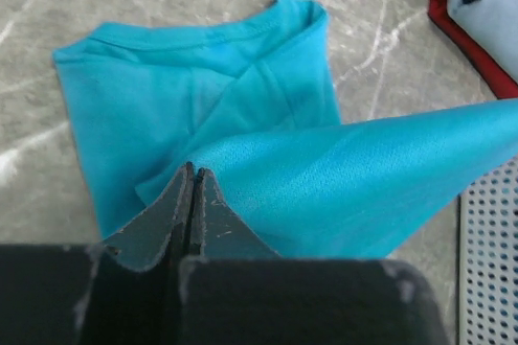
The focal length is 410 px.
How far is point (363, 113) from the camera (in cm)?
38.6
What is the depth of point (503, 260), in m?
0.43
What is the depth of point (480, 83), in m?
0.54
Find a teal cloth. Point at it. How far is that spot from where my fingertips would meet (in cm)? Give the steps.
Where the fingertips would meet: pixel (197, 176), depth ~ 14.9 cm
Teal cloth: pixel (234, 98), depth ~ 28.5 cm
Ahead = object depth - fingertip depth = 28.5 - 14.9 = 13.6 cm
Right of the fingertips ~ 2.0 cm
Down from the fingertips ~ -3.8 cm
Straight-line distance = sqrt(ahead**2 + right**2 + down**2) = sqrt(13.6**2 + 2.0**2 + (-3.8)**2) = 14.3 cm
